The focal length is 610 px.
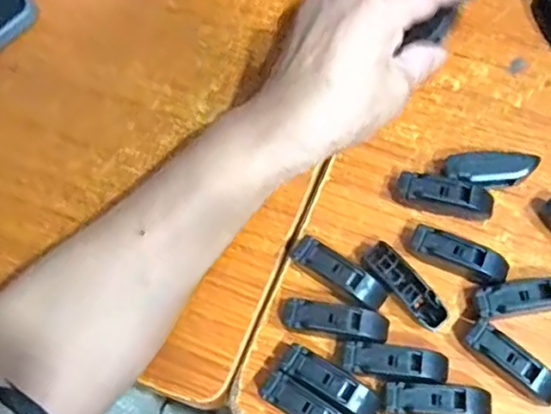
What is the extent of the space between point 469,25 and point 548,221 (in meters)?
0.141

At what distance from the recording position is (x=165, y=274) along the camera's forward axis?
0.310 m

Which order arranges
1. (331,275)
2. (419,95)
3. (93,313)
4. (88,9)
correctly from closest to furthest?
(93,313) < (331,275) < (419,95) < (88,9)

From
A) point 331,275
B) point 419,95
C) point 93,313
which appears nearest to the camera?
point 93,313

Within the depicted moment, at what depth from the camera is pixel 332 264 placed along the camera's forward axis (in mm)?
331

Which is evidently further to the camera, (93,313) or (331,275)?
(331,275)

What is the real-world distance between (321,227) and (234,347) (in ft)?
0.275

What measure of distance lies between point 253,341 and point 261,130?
11.2 cm

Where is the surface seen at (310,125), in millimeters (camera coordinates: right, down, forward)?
(19, -41, 319)

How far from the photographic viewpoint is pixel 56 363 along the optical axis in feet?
0.948

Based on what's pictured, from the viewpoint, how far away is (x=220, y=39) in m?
0.419

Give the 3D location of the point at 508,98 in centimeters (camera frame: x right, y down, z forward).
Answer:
(14.7, -6.7, 37.9)

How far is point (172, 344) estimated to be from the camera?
0.333 metres

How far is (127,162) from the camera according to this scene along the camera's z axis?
1.272ft

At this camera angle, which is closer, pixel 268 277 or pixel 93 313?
pixel 93 313

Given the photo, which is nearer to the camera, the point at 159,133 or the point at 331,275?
the point at 331,275

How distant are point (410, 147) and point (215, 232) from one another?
13.2 cm

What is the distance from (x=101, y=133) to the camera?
0.397m

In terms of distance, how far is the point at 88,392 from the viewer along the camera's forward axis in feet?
0.974

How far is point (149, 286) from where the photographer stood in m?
0.307

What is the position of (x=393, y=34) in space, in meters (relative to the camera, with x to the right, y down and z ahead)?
(0.063, -0.089, 0.326)

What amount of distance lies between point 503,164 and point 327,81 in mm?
114

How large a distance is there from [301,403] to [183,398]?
6.7 cm
